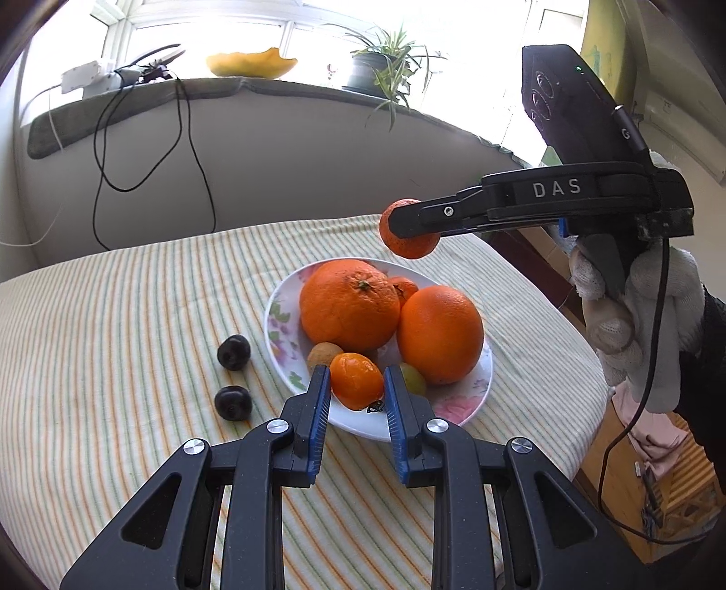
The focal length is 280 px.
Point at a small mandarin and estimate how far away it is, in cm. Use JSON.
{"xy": [356, 380], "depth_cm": 11.5}
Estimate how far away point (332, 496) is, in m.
0.131
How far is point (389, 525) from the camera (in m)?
0.123
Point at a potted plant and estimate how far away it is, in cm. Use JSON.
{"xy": [386, 72], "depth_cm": 38.5}
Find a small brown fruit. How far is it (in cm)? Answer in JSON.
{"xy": [323, 353], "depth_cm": 16.1}
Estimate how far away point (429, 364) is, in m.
0.172
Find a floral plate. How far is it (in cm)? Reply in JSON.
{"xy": [282, 317], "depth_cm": 19.3}
